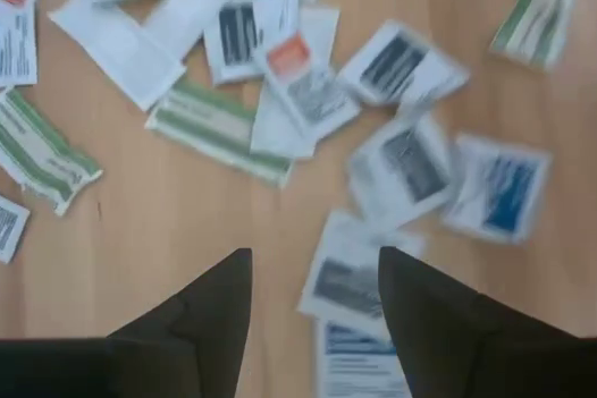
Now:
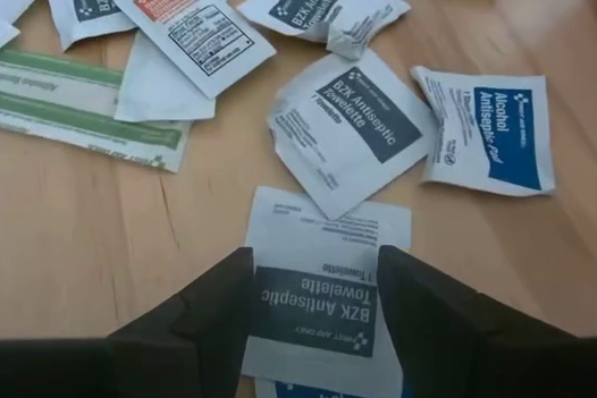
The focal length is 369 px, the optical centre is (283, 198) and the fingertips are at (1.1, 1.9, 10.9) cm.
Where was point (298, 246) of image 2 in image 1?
[352, 250]
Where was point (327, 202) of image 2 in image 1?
[374, 225]
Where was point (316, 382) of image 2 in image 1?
[351, 327]
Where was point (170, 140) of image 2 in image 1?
[282, 165]
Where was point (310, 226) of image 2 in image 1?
[361, 239]
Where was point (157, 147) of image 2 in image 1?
[274, 170]
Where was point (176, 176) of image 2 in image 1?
[284, 191]
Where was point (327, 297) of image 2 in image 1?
[364, 282]
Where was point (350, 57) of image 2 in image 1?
[411, 120]
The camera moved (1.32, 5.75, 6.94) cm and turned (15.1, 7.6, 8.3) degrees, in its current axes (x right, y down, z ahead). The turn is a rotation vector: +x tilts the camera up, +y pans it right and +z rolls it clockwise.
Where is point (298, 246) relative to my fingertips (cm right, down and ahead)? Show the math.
In image 1: (352, 250)
Lens distortion: small
With the camera's turn undone = (352, 250) rotated by (-15.1, -7.6, -8.3) degrees = (320, 345)
Disparity in y = 345 - 246 = 99 px
Pixels from centre = 345 - 198 = 147 px
Depth = (focal length · move down - pixels from centre · move ahead) / disparity = (369 · 5.75 - 147 · 6.94) / 99 = (2121.75 - 1020.18) / 99 = 1101.57 / 99 = 11.1 cm
Right of the camera = (x - centre x) · depth / focal length = (298 - 283) · 11.1 / 369 = 0.5 cm
Down from the camera = (y - centre y) · depth / focal length = (246 - 198) · 11.1 / 369 = 1.4 cm
From the fingertips = (right, down, depth) - fingertips = (0.5, 1.4, 11.1) - (1.1, 1.9, 10.9) = (-0.6, -0.5, 0.2) cm
Between the fingers? yes
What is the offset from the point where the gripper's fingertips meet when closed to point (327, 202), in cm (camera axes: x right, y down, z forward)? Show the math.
In image 1: (374, 225)
Lens distortion: small
With the camera's turn undone = (374, 225) rotated by (-15.1, -7.6, -8.3) degrees = (337, 314)
Disparity in y = 314 - 202 = 112 px
Pixels from centre = 314 - 198 = 116 px
Depth = (focal length · move down - pixels from centre · move ahead) / disparity = (369 · 5.75 - 116 · 6.94) / 112 = (2121.75 - 805.04) / 112 = 1316.71 / 112 = 11.8 cm
Right of the camera = (x - centre x) · depth / focal length = (327 - 283) · 11.8 / 369 = 1.4 cm
Down from the camera = (y - centre y) · depth / focal length = (202 - 198) · 11.8 / 369 = 0.1 cm
From the fingertips = (right, down, depth) - fingertips = (1.4, 0.1, 11.8) - (1.1, 1.9, 10.9) = (0.3, -1.8, 0.9) cm
Between the fingers? maybe
